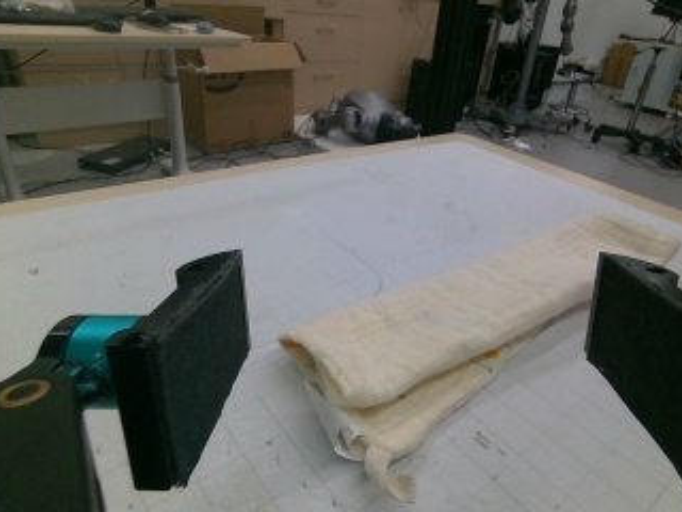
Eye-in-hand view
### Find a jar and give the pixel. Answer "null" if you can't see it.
null

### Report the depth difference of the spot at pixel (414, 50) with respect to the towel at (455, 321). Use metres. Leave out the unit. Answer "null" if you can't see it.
3.2

